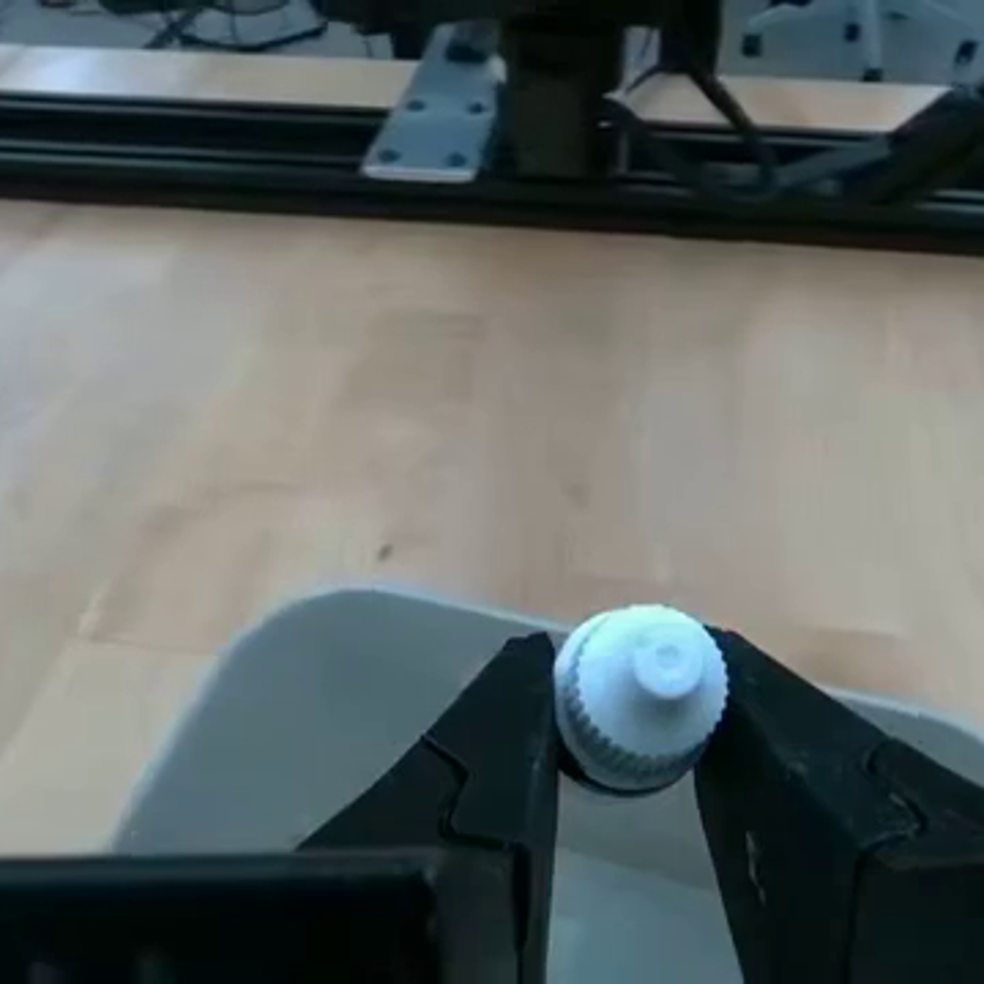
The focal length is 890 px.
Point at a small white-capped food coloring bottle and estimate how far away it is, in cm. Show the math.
Location: (638, 701)
Edges: (636, 605), (647, 790)
Size in the image = √((647 − 636)² + (790 − 605)²) = 185 px
Physical size ≈ 1.8 cm
Distance = focal length × physical size ÷ size in the image = 890 × 1.8 ÷ 185 = 8.7 cm
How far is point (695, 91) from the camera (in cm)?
43.0
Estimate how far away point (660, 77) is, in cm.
43.9
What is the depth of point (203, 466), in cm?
28.9
